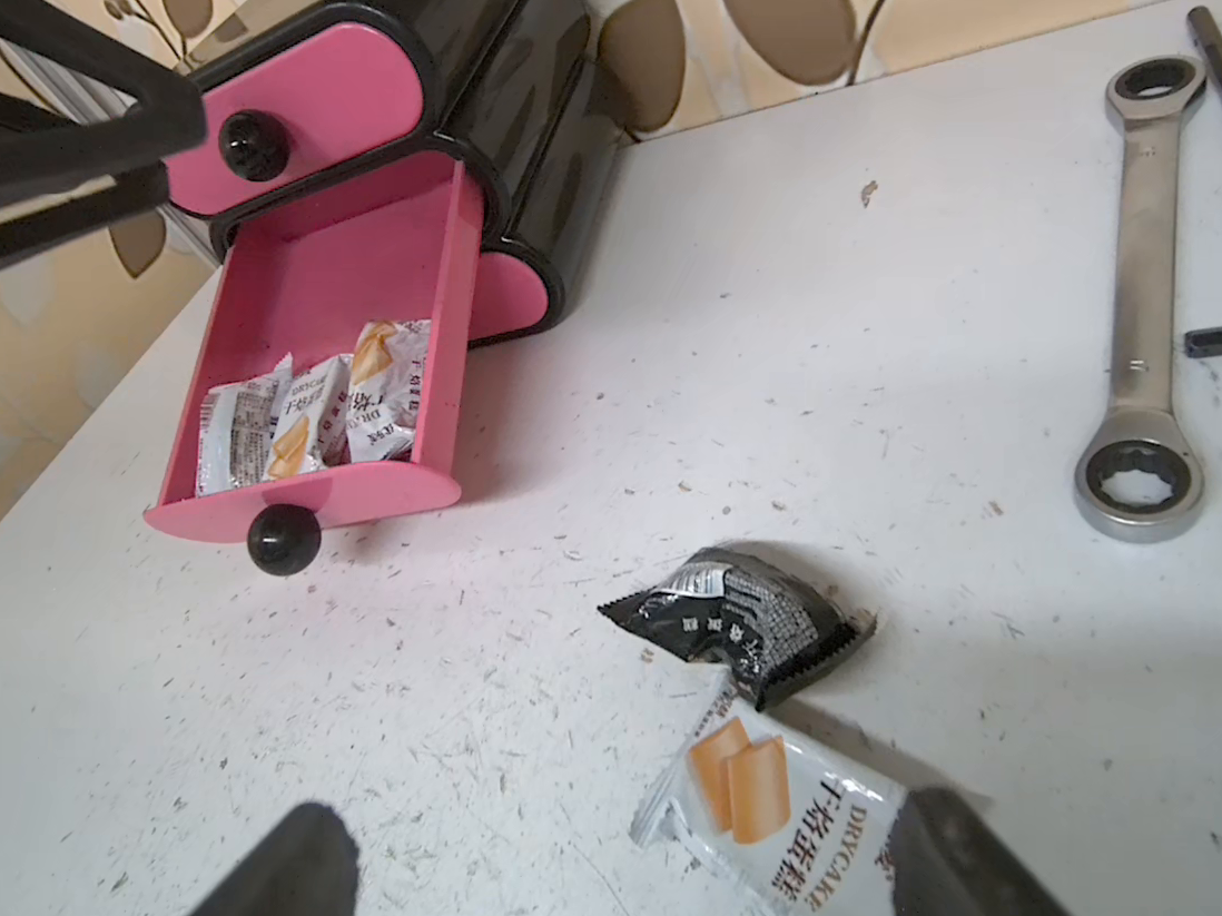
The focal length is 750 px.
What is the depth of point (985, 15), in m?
0.41
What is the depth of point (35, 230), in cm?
21.0
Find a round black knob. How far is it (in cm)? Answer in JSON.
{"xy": [253, 135], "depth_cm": 35.2}
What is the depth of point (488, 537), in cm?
35.5
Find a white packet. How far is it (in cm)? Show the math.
Location: (394, 343)
Edge pixels: (377, 460), (393, 323)
Size in the image = sqrt((393 - 377)^2 + (460 - 323)^2) = 138 px
Physical size ≈ 6.4 cm
Depth = focal length * physical size / size in the image = 750 * 6.4 / 138 = 34.8 cm
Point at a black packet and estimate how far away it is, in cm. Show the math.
Location: (728, 608)
Edge pixels: (710, 662), (768, 565)
Size in the image = sqrt((768 - 710)^2 + (662 - 565)^2) = 113 px
Physical size ≈ 3.6 cm
Depth = focal length * physical size / size in the image = 750 * 3.6 / 113 = 23.9 cm
